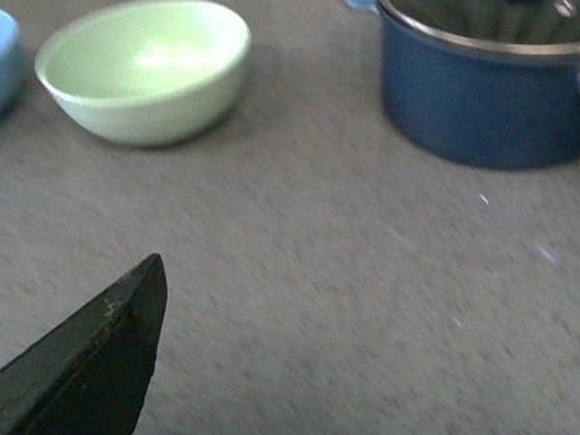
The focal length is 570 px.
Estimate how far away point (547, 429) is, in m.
0.25
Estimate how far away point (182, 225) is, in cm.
37.0
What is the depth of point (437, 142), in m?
0.39
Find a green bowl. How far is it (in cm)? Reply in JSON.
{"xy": [145, 67], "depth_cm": 46.9}
